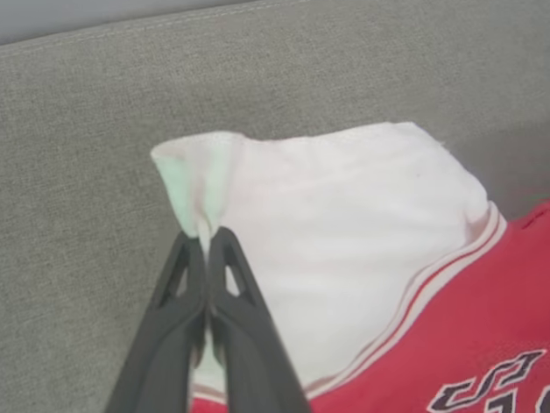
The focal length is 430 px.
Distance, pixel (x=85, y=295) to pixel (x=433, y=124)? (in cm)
26.2 centimetres
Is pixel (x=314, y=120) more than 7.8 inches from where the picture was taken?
yes
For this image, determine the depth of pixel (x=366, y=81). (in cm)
31.5 centimetres
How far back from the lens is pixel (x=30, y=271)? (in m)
0.218 metres
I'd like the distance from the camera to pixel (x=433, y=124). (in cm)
32.6 centimetres
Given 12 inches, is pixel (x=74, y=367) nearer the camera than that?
yes
